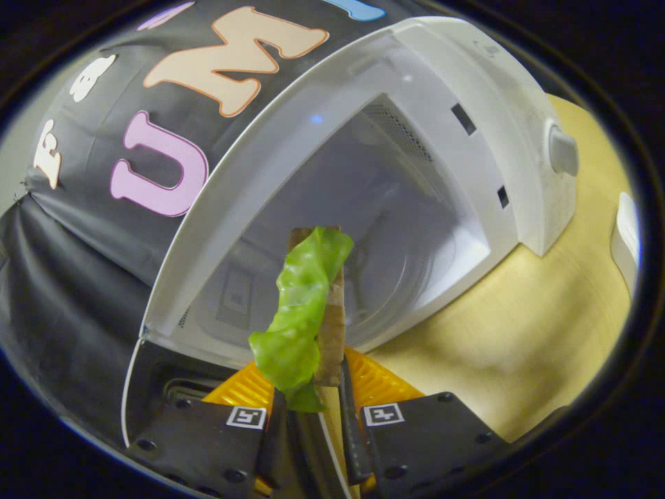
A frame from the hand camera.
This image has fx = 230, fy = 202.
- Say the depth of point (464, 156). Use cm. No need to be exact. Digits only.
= 11
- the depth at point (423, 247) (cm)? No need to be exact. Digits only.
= 25
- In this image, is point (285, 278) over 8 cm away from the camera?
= Yes.
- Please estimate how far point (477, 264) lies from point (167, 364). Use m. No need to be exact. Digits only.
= 0.32
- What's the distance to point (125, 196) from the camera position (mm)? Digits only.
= 418
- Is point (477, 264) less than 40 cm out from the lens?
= Yes.
